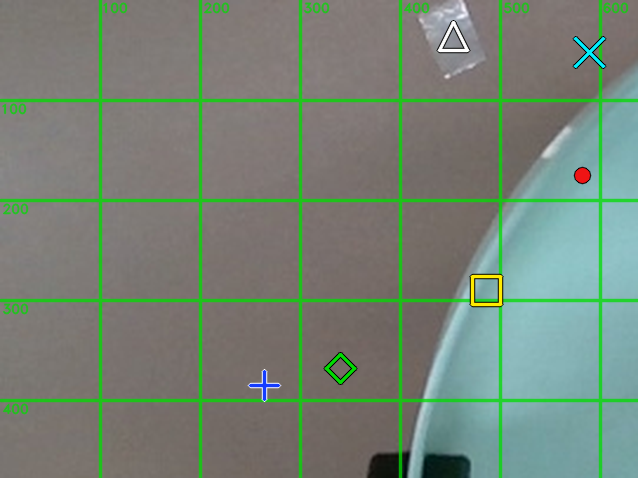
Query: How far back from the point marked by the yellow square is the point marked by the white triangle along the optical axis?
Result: 21.5 cm
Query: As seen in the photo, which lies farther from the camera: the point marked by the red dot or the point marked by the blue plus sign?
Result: The point marked by the blue plus sign
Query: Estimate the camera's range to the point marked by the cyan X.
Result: 33.3 cm
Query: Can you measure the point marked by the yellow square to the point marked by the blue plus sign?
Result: 36.4 cm
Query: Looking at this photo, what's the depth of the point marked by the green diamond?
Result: 46.8 cm
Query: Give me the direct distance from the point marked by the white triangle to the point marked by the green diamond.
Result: 18.3 cm
